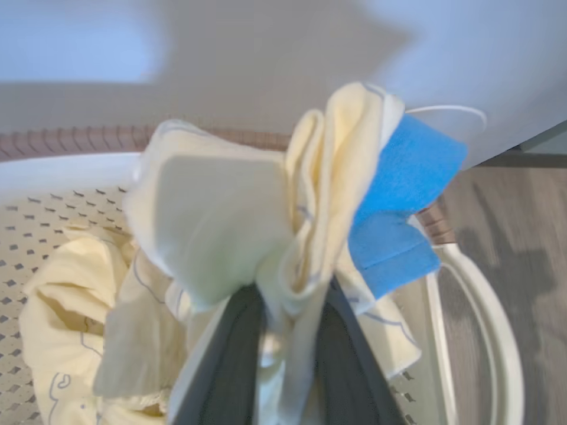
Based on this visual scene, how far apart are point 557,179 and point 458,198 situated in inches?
8.27

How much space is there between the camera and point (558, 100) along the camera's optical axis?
188 mm

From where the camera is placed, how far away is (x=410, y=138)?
0.095 metres

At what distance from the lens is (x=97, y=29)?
4.51 inches

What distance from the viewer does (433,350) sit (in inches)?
4.84

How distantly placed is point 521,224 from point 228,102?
0.411m

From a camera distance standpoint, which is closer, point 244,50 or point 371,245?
point 371,245

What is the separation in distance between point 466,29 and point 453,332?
11.95 inches

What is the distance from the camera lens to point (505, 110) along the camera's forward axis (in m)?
0.198

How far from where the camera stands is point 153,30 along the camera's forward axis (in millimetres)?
117

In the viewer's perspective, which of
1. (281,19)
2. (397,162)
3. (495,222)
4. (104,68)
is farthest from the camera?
(495,222)

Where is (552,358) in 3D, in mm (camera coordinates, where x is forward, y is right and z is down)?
(330, 326, 178)

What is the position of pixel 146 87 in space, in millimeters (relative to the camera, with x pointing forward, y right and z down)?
(152, -73, -66)

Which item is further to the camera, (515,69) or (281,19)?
(515,69)

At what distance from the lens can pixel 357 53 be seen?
5.40 inches

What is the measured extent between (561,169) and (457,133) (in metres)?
0.351

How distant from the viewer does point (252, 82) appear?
0.155 meters

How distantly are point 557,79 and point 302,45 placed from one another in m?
0.163

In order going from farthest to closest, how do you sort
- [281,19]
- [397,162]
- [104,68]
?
[104,68]
[281,19]
[397,162]

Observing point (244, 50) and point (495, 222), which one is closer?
point (244, 50)

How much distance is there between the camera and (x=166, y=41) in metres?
0.124

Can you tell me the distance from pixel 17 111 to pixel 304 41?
168mm

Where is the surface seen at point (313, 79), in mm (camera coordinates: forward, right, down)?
(155, 16, -72)
